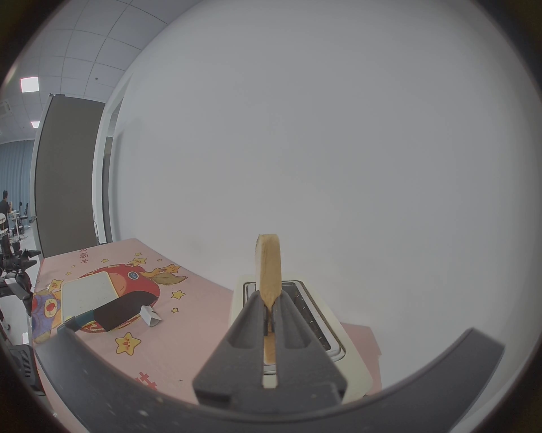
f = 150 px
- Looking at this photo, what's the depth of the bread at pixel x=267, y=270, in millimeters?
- Approx. 79 mm.
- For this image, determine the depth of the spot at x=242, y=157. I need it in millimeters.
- Approx. 355 mm.
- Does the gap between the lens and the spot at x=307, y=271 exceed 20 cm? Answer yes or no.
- Yes.
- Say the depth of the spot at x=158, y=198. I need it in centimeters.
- Approx. 53 cm.
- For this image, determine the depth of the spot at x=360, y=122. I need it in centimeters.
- Approx. 24 cm.
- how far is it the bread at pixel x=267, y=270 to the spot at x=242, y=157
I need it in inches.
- Approx. 13 in.
